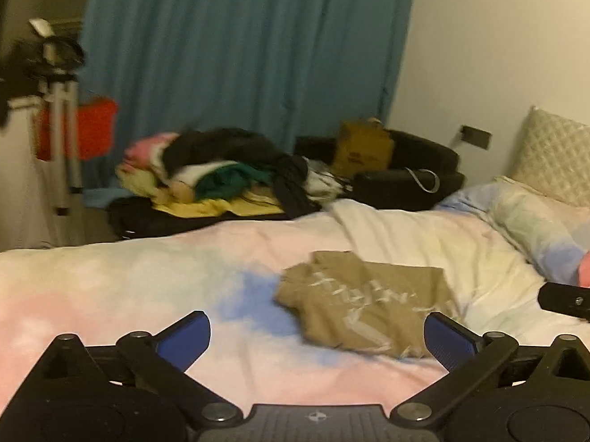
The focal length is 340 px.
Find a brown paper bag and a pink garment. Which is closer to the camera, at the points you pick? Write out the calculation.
Brown paper bag: at (365, 146), depth ≈ 164.9 cm
Pink garment: at (137, 154), depth ≈ 119.6 cm
Comparison: 119.6 < 164.9
Answer: pink garment
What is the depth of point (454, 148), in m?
1.62
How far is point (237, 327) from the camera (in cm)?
44.8
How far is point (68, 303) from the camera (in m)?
0.40
